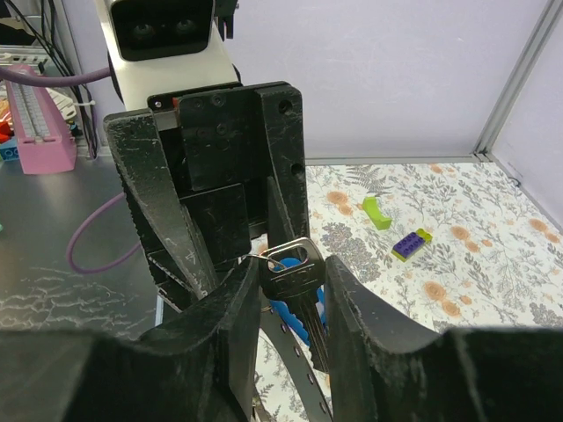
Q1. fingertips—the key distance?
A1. 0.4 inches

